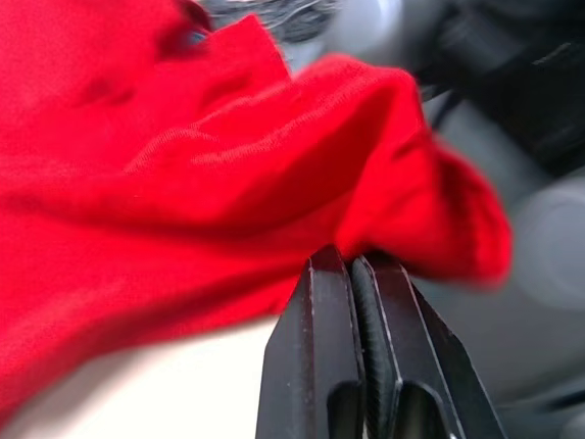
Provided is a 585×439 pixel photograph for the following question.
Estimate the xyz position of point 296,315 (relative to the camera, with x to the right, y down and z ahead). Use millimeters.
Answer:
(1, 16, 67)

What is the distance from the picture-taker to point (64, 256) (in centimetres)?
10.2

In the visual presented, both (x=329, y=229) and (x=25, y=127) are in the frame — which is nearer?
(x=329, y=229)

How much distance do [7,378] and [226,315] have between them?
4.8 cm

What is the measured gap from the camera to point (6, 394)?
0.087 metres

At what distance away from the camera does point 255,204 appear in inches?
3.55

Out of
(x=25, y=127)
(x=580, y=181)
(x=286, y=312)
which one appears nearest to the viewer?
(x=286, y=312)

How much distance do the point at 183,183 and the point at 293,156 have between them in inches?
1.12

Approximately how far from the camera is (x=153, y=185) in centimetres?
9.9

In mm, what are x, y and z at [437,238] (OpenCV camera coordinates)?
(27, 4, 74)

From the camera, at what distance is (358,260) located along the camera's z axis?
0.081m

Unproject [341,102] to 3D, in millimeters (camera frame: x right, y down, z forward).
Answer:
(9, -23, 78)

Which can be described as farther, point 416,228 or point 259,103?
point 259,103

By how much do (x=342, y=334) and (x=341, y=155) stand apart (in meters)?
0.037

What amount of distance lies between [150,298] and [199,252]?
1.5 cm

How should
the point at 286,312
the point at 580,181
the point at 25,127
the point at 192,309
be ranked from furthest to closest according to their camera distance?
1. the point at 580,181
2. the point at 25,127
3. the point at 192,309
4. the point at 286,312

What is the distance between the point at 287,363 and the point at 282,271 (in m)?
0.039

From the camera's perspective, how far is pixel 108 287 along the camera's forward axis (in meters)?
0.093

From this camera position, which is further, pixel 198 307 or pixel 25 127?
pixel 25 127

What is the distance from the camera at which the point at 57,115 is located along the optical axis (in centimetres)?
14.2

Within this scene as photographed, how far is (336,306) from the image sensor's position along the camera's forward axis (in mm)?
67

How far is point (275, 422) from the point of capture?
5.4 centimetres

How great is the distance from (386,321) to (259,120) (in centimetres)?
6.1
